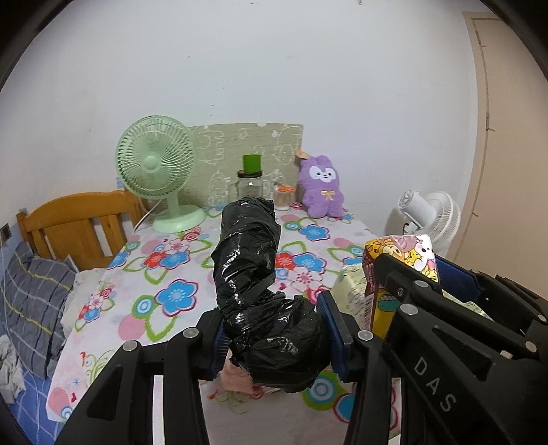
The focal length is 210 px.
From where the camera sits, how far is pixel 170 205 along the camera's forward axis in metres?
0.567

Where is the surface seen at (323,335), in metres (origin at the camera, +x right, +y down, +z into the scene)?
(0.020, 0.042, 0.083)

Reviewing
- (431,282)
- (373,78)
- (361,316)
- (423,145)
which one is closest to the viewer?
(431,282)

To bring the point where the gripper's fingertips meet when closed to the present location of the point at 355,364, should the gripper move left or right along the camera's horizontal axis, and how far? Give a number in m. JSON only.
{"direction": "right", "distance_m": 0.029}

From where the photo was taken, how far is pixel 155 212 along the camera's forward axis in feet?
2.212

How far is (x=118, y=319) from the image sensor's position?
27.3cm

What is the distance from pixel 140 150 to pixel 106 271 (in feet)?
0.971

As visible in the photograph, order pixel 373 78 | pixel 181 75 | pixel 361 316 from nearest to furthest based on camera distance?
pixel 361 316 → pixel 181 75 → pixel 373 78

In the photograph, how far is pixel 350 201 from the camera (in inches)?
31.51

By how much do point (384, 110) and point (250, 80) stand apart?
51.3cm

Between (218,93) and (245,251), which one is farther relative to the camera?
(218,93)

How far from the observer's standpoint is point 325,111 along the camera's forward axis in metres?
0.615

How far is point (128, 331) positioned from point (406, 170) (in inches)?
41.83

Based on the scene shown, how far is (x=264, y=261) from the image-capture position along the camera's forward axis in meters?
0.098

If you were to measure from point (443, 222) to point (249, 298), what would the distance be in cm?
82.8

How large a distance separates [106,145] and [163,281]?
58.7cm

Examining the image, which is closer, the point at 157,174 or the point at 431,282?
the point at 431,282

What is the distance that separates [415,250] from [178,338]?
0.462 ft

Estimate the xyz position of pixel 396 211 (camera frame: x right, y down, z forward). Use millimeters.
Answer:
(561, -128, 864)

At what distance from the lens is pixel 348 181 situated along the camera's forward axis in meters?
0.759

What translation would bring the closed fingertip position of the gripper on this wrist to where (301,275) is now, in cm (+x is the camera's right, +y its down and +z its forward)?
(4.8, 3.6, 27.3)

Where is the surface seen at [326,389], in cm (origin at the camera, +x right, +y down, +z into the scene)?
(6.2, 18.6, 20.8)

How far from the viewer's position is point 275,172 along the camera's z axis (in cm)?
70.3

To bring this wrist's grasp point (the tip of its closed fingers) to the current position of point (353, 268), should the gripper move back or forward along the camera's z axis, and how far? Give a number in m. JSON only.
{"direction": "forward", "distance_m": 0.136}

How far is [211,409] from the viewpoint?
178mm

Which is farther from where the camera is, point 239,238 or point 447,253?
point 447,253

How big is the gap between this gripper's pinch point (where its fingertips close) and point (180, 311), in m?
0.257
